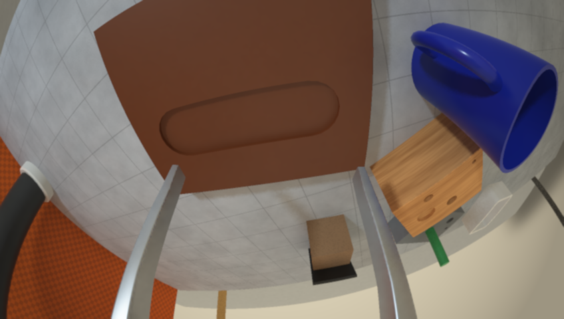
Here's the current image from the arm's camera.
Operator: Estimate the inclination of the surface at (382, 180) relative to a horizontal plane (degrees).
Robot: 90
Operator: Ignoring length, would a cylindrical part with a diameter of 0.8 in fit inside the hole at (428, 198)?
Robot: no
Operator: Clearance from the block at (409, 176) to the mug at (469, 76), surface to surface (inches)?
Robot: 0.5
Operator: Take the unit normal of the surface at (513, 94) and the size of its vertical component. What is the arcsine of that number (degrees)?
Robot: 0
